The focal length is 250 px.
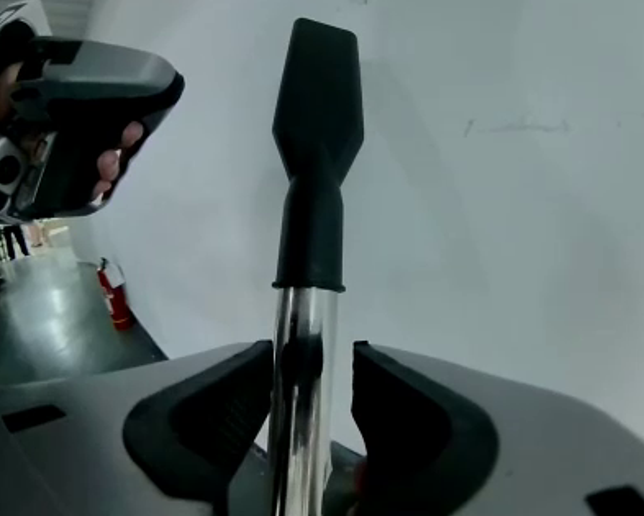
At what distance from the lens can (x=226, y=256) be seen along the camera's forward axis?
0.45 meters

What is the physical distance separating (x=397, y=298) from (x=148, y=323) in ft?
4.17

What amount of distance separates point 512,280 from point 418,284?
3.56 inches

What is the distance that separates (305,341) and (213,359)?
38mm

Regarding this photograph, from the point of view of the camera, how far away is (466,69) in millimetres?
160

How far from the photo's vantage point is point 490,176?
0.18m

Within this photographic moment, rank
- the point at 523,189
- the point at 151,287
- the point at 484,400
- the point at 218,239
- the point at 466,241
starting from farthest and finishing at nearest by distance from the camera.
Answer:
the point at 151,287
the point at 218,239
the point at 466,241
the point at 523,189
the point at 484,400

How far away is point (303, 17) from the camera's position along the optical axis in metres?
0.21

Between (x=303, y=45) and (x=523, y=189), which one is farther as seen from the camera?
(x=523, y=189)

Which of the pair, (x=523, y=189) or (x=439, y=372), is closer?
(x=439, y=372)

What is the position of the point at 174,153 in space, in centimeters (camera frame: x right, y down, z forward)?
(-33.9, -23.0, 47.5)

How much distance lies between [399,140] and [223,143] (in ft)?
0.96

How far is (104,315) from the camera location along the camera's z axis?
4.704 ft

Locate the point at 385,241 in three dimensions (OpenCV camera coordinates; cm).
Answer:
(6.8, -1.6, 26.0)

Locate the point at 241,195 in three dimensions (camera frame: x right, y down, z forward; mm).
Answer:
(-128, -97, 372)

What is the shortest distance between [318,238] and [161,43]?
2.398 feet

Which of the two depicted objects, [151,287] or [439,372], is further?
[151,287]

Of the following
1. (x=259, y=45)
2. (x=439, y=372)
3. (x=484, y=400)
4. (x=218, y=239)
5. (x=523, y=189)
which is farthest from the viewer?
(x=218, y=239)

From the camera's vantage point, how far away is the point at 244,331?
48.5 cm

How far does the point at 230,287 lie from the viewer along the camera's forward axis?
0.47 metres

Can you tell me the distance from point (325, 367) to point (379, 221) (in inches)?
7.19

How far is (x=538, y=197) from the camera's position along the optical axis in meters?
0.17

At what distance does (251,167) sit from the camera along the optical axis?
0.34 m
